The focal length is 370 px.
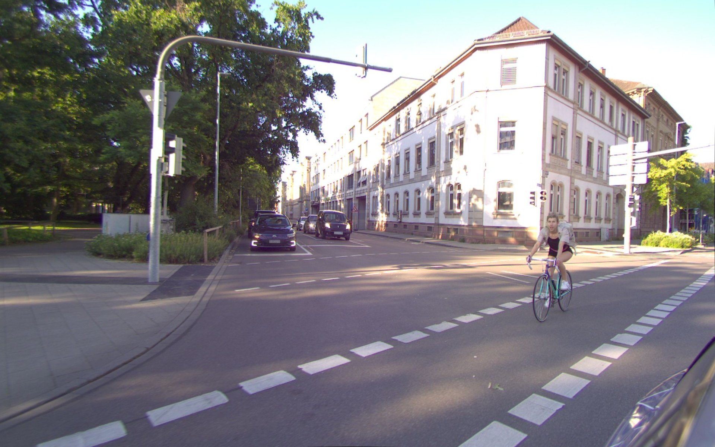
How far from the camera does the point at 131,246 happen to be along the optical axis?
446 inches

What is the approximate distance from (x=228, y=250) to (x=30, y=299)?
714 centimetres

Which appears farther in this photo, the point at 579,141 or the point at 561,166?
the point at 579,141

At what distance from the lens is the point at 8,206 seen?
35742mm

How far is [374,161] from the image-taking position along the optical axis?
43871 millimetres

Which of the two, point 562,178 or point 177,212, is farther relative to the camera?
point 562,178

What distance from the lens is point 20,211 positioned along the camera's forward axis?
37769mm

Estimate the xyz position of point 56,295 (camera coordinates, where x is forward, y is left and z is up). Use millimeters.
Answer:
(6349, 5086, -1256)

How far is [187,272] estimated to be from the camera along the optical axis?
895cm

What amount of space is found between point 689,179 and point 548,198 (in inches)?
814

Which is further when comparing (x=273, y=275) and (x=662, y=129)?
(x=662, y=129)

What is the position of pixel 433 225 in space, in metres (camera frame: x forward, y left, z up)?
(29.24, -6.41, -0.51)

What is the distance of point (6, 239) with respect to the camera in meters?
15.0

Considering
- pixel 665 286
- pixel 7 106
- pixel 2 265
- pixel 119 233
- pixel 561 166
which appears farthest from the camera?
pixel 561 166

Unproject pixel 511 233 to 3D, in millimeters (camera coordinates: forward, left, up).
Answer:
(22735, -9746, -864)

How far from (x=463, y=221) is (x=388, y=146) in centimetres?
1708

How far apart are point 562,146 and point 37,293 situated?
2699cm

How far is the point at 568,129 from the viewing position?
2445cm

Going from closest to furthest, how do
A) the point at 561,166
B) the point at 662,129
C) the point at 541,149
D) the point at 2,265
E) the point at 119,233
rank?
the point at 2,265
the point at 119,233
the point at 541,149
the point at 561,166
the point at 662,129

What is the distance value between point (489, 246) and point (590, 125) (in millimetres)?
14173

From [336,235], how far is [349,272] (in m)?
13.1

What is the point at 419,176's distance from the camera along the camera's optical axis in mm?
31906

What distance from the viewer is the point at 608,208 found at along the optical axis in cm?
3039
